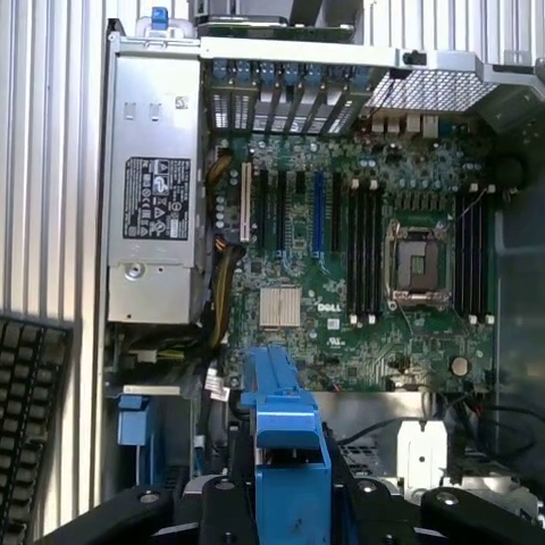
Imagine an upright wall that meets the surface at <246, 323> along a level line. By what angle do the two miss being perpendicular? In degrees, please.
1 degree.
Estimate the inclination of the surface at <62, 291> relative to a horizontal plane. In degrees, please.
0 degrees.
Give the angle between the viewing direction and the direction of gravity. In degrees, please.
6 degrees.
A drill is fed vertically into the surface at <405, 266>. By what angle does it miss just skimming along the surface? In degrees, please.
86 degrees.
